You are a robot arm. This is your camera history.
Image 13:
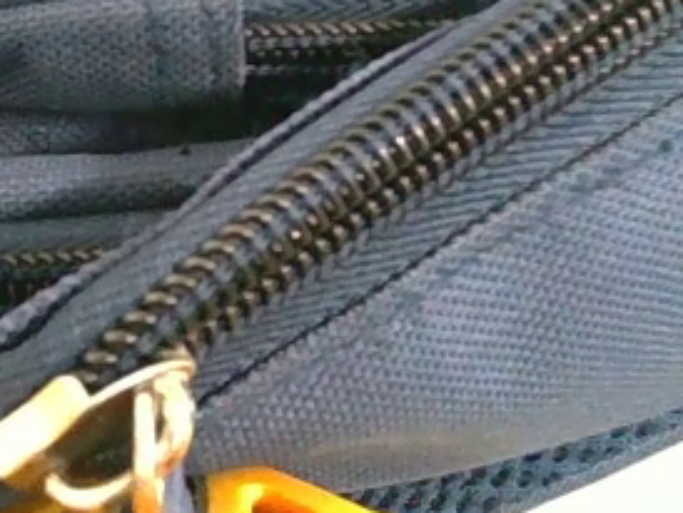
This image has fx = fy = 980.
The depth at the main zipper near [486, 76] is 8.1 cm.
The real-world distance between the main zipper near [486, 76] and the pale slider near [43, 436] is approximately 4.4 cm.
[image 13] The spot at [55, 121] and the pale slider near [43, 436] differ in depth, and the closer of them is the pale slider near [43, 436].
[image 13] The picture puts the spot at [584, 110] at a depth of 8.7 cm.
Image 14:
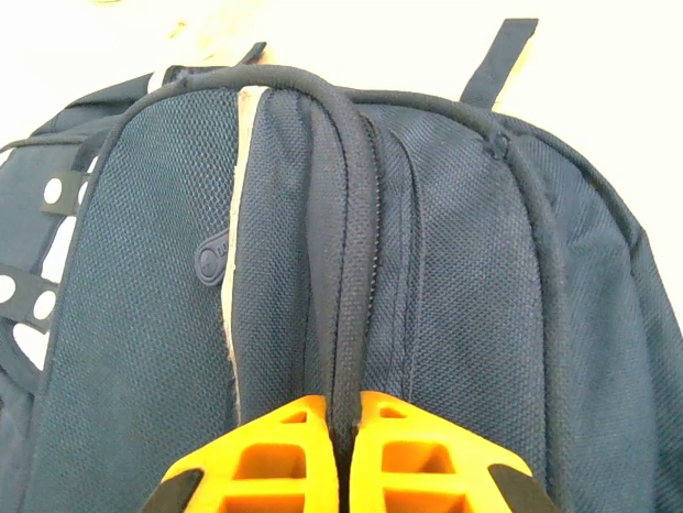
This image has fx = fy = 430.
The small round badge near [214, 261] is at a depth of 12.6 cm.
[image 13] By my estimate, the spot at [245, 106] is 11.0 cm from the camera.
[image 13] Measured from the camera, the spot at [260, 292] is 7.5 cm away.
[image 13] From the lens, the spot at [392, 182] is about 7.9 cm away.
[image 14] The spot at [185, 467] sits 6.3 cm from the camera.
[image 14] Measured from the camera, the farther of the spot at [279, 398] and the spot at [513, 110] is the spot at [513, 110].
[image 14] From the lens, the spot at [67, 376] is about 15.1 cm away.
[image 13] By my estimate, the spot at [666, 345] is 10.4 cm from the camera.
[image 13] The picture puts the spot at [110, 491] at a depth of 7.1 cm.
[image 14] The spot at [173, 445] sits 13.0 cm from the camera.
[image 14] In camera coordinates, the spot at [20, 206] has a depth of 25.1 cm.
